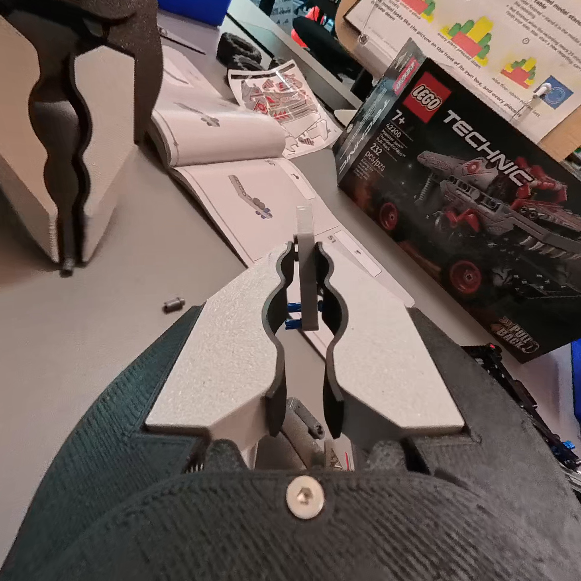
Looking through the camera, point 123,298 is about 16.9 centimeters away.
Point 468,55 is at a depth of 35.1 centimeters.
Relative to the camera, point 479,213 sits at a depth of 27.6 centimeters.
